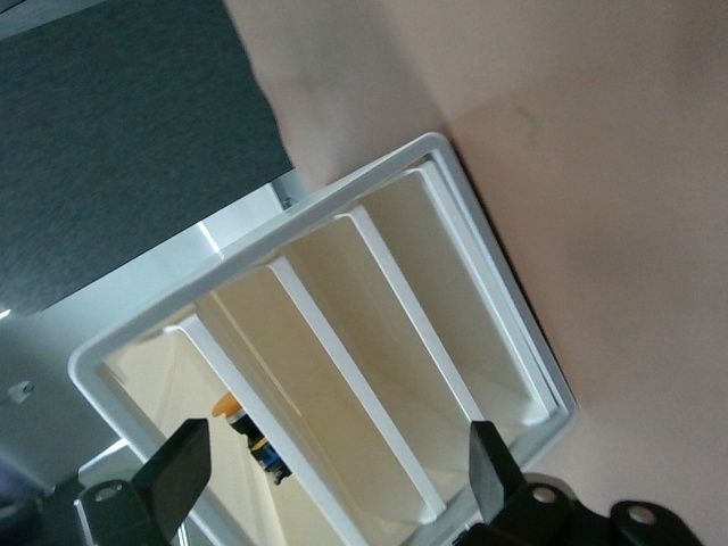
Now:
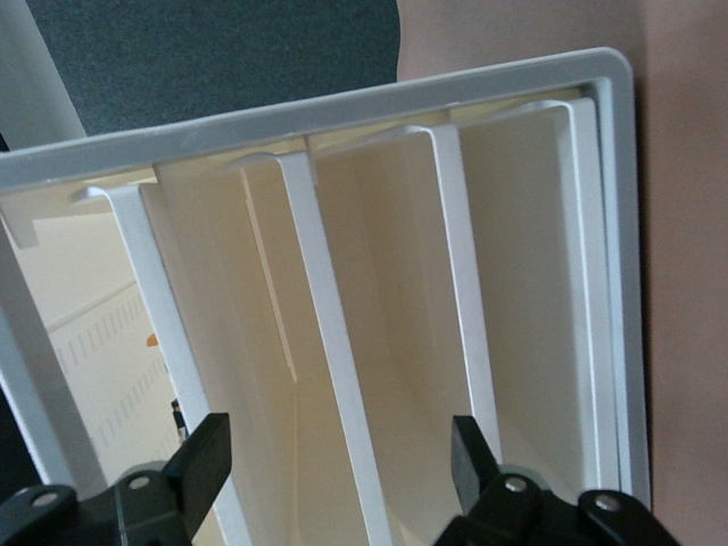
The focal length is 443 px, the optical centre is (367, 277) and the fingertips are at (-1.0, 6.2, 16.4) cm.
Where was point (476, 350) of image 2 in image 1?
[428, 336]
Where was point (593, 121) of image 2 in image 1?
[437, 173]
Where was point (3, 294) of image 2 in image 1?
[133, 413]
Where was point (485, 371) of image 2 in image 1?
[441, 349]
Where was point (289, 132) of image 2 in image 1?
[272, 249]
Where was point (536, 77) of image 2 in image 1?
[397, 163]
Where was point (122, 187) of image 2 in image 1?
[186, 319]
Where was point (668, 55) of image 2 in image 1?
[462, 127]
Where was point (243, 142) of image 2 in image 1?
[246, 267]
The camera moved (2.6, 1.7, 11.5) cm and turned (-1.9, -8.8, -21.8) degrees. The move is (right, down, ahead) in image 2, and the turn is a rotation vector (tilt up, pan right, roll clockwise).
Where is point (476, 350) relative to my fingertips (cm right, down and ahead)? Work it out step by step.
Same point in image 1: (428, 336)
Lens distortion: small
Without the rotation = (428, 336) rotated by (1.9, 8.8, 21.8) degrees = (473, 355)
Parallax in y = 355 − 350 = 5 px, too small to triangulate
Estimated depth ≈ 21.8 cm
Right of the camera = (x − centre x) × depth ÷ focal length = (476 − 367) × 21.8 ÷ 443 = 5.4 cm
Down from the camera = (y − centre y) × depth ÷ focal length = (350 − 277) × 21.8 ÷ 443 = 3.6 cm
Offset = (right, down, depth) − fingertips = (5.4, 3.6, 21.8) − (-1.0, 6.2, 16.4) = (6.4, -2.6, 5.4) cm
Would the fingertips close on that exact spot? no
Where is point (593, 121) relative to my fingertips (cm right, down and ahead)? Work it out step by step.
Same point in image 1: (437, 173)
Lens distortion: small
Without the rotation = (437, 173) rotated by (1.9, 8.8, 21.8) degrees = (547, 201)
Parallax in y = 201 − 121 = 80 px
Pixels from centre = 201 − 277 = -76 px
Depth = (focal length × move down − pixels from centre × move ahead) ÷ parallax = (443 × 1.7 − (-76) × 11.5) ÷ 80 = (753.1 − (-874)) ÷ 80 = 1627.1 ÷ 80 = 20.3 cm
Right of the camera = (x − centre x) × depth ÷ focal length = (593 − 367) × 20.3 ÷ 443 = 10.4 cm
Down from the camera = (y − centre y) × depth ÷ focal length = (121 − 277) × 20.3 ÷ 443 = -7.1 cm
Offset = (right, down, depth) − fingertips = (10.4, -7.1, 20.3) − (-1.0, 6.2, 16.4) = (11.4, -13.3, 3.9) cm
Would the fingertips close on that exact spot? no
